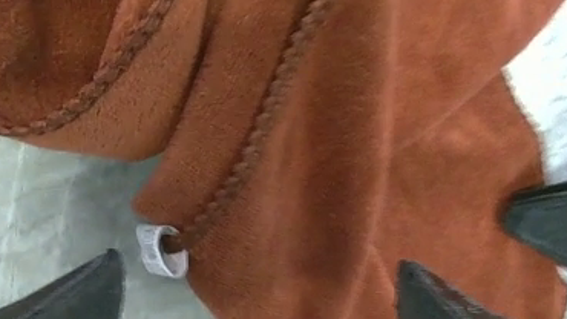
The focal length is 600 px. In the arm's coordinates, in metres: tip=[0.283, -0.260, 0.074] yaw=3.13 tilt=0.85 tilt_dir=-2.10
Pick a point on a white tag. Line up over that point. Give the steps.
White tag: pixel (163, 264)
Where the gripper would land: (206, 242)
Offset right in the picture ≈ -0.011 m
Offset up in the picture ≈ -0.008 m
Picture right, in the arm's axes = (cos(yaw), sin(yaw)) = (cos(3.13), sin(3.13)) = (-1.000, 0.012)
Picture up, in the arm's axes = (-sin(yaw), cos(yaw)) = (-0.012, -1.000)
Move = offset right × picture right + offset up × picture up = -0.011 × (-1.000, 0.012) + (-0.008) × (-0.012, -1.000) = (0.011, 0.008) m
New position = tip + move = (0.283, -0.260) + (0.011, 0.008) = (0.294, -0.252) m
Distance to move = √(0.011² + 0.008²) = 0.014 m
Lined up before the move (within 0.02 m)? 0.014 < 0.02, so yes
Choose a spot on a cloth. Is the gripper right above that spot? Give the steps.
Cloth: pixel (288, 13)
Where the gripper would land: (206, 242)
Offset right in the picture ≈ 0.016 m
Offset up in the picture ≈ 0.064 m
Picture right, in the arm's axes = (cos(yaw), sin(yaw)) = (cos(3.13), sin(3.13)) = (-1.000, 0.012)
Picture up, in the arm's axes = (-sin(yaw), cos(yaw)) = (-0.012, -1.000)
Move = offset right × picture right + offset up × picture up = 0.016 × (-1.000, 0.012) + 0.064 × (-0.012, -1.000) = (-0.017, -0.064) m
New position = tip + move = (0.283, -0.260) + (-0.017, -0.064) = (0.266, -0.324) m
Distance to move = √((-0.017)² + (-0.064)²) = 0.066 m
Lined up (within 0.02 m)? 0.066 ≥ 0.02, so no
